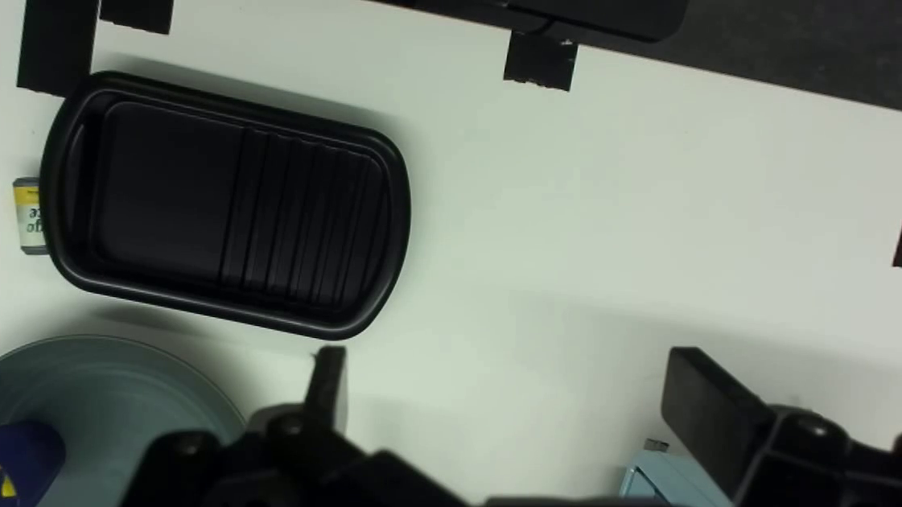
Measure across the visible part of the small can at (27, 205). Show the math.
Physical size ~ 5.4 cm
Endpoints: (24, 177), (34, 254)
Apparent size = sqrt((34 - 24)**2 + (254 - 177)**2) = 78 px
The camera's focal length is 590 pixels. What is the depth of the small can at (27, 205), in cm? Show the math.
Depth = focal length * physical size / apparent size = 590 * 5.4 / 78 = 40.8 cm
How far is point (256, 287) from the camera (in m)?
0.45
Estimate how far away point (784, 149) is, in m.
0.44
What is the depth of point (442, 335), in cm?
46.2
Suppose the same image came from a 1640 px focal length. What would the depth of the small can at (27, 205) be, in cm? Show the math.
Depth = focal length * physical size / apparent size = 1640 * 5.4 / 78 = 113.5 cm
